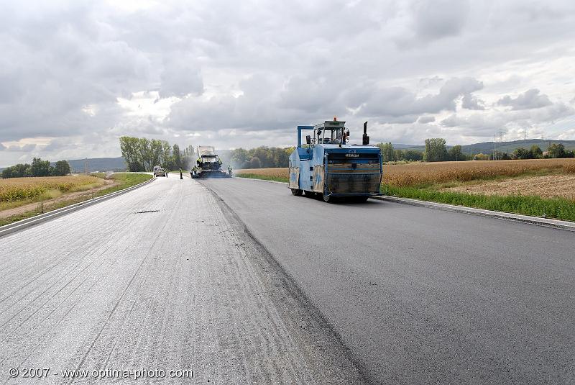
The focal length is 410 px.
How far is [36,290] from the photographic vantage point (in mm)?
5008

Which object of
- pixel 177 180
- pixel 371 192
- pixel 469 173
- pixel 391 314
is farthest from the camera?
pixel 177 180

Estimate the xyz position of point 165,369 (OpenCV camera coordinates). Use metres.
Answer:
(-0.89, 1.30, 2.98)

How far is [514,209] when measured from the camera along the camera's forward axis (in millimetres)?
11602

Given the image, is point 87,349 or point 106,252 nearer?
point 87,349

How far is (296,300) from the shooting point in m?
4.37

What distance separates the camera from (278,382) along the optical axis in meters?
2.75

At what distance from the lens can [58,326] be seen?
380 centimetres

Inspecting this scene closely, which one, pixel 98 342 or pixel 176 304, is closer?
pixel 98 342

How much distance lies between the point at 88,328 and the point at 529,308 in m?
4.25

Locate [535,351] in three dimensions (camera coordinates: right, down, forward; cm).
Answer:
(192, 123, 314)

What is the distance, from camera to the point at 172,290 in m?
4.86

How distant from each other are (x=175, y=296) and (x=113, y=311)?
2.21 feet

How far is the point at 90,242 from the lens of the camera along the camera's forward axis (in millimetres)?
8234

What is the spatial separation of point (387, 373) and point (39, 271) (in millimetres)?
5343

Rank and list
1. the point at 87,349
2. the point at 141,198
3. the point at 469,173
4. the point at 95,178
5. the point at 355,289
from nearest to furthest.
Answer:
the point at 87,349
the point at 355,289
the point at 141,198
the point at 469,173
the point at 95,178

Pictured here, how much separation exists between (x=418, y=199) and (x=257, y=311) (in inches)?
508

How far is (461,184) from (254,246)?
25.8 meters

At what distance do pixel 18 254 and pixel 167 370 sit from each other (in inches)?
236

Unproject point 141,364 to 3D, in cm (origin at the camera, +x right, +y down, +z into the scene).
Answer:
(-109, 129, 305)

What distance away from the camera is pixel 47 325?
3.83m

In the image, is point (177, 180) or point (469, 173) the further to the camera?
point (177, 180)

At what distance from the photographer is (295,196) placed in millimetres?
19969
